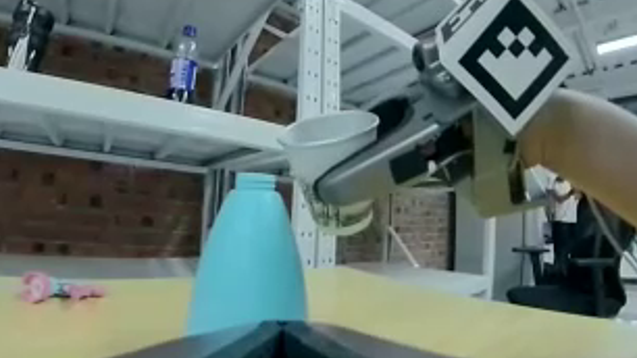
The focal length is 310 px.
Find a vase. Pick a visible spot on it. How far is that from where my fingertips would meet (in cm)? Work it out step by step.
Where the fingertips would meet: pixel (307, 313), depth ≈ 11.0 cm
Vase: pixel (248, 254), depth ≈ 17.9 cm
Forward = object depth - fingertip depth = 17.9 - 11.0 = 6.9 cm
Right of the fingertips ≈ -3.0 cm
Down from the fingertips ≈ -0.3 cm
Distance = sqrt(forward^2 + right^2 + down^2) = sqrt(6.9^2 + (-3.0)^2 + (-0.3)^2) = 7.5 cm
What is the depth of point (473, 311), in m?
0.341
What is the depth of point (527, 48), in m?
0.145
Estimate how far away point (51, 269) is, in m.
0.712
